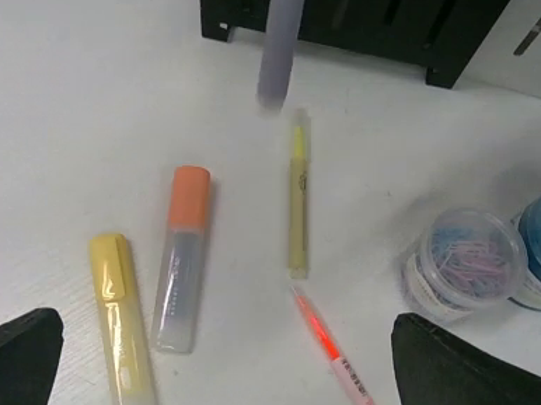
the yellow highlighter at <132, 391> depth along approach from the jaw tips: 2.2 inches
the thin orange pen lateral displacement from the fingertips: 2.7 inches right
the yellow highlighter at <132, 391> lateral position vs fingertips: 2.3 inches left
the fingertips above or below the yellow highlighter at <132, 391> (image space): above
